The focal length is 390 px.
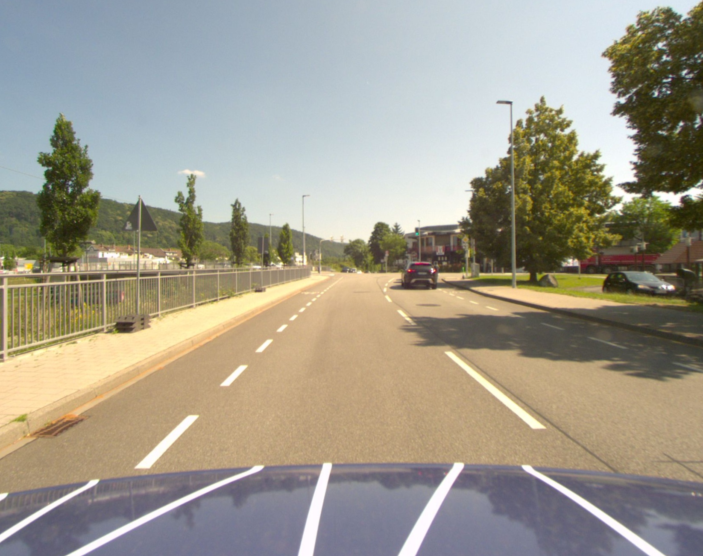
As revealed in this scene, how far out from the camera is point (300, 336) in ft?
29.5

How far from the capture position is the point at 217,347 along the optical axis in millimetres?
8003

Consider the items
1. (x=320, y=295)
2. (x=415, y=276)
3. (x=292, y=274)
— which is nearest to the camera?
(x=320, y=295)

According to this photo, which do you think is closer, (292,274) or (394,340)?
(394,340)

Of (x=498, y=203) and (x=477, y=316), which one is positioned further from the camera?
(x=498, y=203)

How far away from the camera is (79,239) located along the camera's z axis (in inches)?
366

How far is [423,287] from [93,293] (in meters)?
20.7

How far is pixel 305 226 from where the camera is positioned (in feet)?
141

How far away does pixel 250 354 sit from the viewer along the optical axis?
7390 millimetres

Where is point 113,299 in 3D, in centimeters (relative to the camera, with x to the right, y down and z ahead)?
(-541, 48, 846)

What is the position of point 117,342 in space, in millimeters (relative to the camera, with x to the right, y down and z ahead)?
(-4847, 1327, 7731)

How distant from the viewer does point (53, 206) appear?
882cm

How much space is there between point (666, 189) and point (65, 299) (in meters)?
14.9

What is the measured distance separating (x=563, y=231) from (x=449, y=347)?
21934 mm

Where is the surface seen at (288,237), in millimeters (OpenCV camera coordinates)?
(-6167, -3841, 36931)

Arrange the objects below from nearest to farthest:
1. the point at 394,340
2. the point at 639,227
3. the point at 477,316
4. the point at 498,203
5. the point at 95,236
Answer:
1. the point at 394,340
2. the point at 95,236
3. the point at 477,316
4. the point at 498,203
5. the point at 639,227

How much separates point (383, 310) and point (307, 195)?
103ft

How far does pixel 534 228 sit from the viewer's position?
25.6 meters

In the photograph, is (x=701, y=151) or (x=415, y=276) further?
(x=415, y=276)

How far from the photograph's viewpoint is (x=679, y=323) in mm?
9923

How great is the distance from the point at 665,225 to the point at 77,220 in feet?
53.7

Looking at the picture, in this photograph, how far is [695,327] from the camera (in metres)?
9.30

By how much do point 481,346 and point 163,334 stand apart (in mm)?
6909
